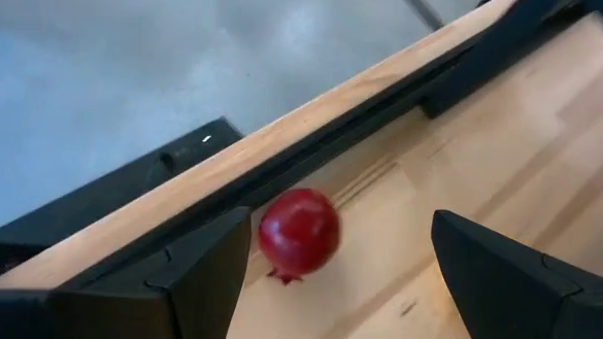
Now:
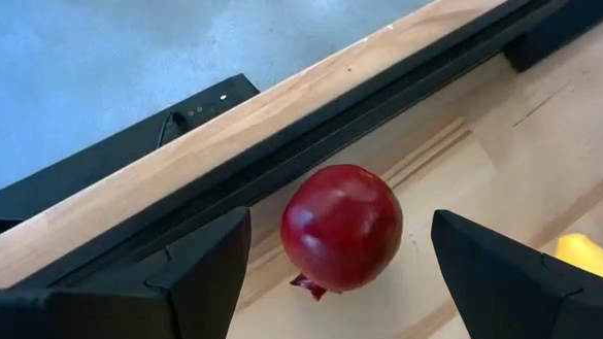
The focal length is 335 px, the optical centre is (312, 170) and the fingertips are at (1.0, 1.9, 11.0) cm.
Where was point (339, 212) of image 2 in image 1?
[299, 220]
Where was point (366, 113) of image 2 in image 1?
[318, 152]
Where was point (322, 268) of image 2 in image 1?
[287, 261]
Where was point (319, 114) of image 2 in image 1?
[284, 154]
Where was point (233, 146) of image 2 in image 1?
[221, 180]
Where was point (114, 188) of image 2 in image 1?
[134, 211]
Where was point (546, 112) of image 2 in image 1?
[452, 148]
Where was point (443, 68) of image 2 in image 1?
[373, 118]
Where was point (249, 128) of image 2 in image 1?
[233, 166]
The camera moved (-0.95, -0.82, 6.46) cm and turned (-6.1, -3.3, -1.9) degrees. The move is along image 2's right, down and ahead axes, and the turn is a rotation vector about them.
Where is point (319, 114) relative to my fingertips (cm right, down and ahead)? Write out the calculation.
Match in image 1: (284, 154)
Lens distortion: small, but there's too little parallax to triangulate reliably
Depth by eye ≈ 15.0 cm
Right of the camera = (x - centre x) · depth / focal length = (319 - 312) · 15.0 / 335 = 0.3 cm
Down from the camera = (y - centre y) · depth / focal length = (114 - 170) · 15.0 / 335 = -2.5 cm
Offset = (right, down, depth) - fingertips = (0.3, -2.5, 15.0) - (1.0, 1.9, 11.0) = (-0.7, -4.4, 4.0) cm
Is that point where the fingertips would close? no
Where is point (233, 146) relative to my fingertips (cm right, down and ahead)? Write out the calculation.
Match in image 1: (221, 180)
Lens distortion: small
Corrected for the turn = (221, 180) rotated by (6.1, 3.3, 1.9) degrees = (242, 142)
Parallax in x = 242 - 233 = 9 px, too small to triangulate
Depth by eye ≈ 15.9 cm
Right of the camera = (x - centre x) · depth / focal length = (233 - 312) · 15.9 / 335 = -3.7 cm
Down from the camera = (y - centre y) · depth / focal length = (146 - 170) · 15.9 / 335 = -1.1 cm
Offset = (right, down, depth) - fingertips = (-3.7, -1.1, 15.9) - (1.0, 1.9, 11.0) = (-4.7, -3.0, 4.9) cm
Is that point where the fingertips would close? no
